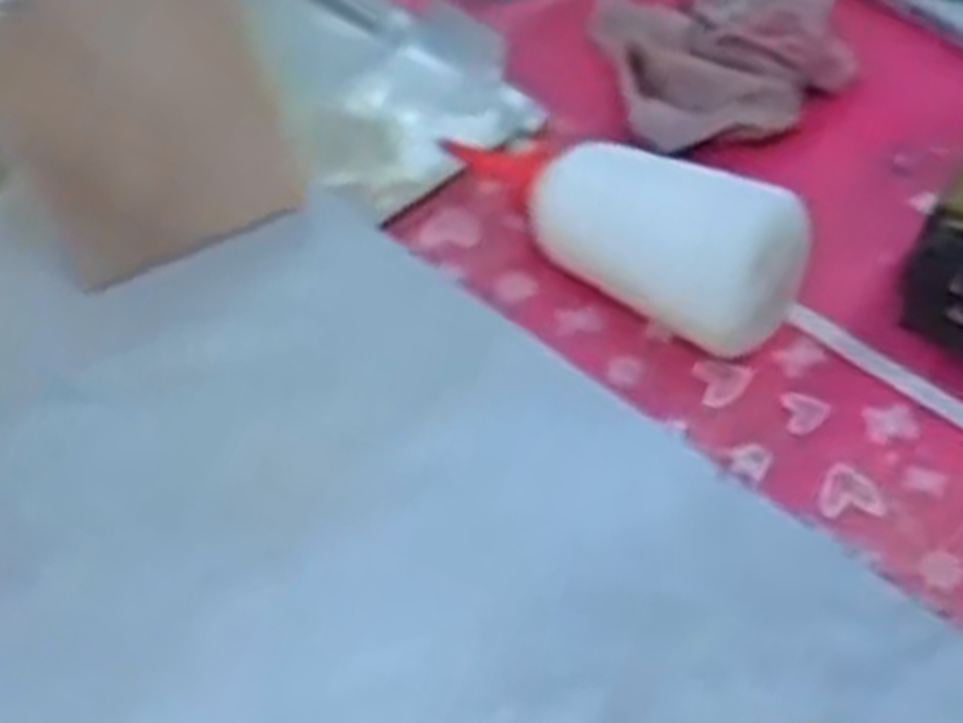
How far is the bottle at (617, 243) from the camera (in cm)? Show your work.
Endpoints: (445, 146), (810, 248)
Physical size ≈ 14.7 cm
Size in pixels = √((810 − 445)² + (248 − 146)²) = 379 px
Focal length ≈ 1580 px
Depth = focal length × physical size ÷ size in pixels = 1580 × 14.7 ÷ 379 = 61.3 cm
